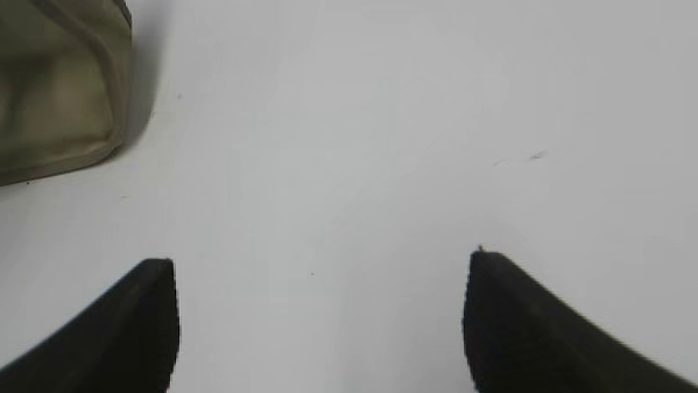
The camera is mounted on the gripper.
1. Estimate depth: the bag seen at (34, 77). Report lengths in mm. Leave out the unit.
396
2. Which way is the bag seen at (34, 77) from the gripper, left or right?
left
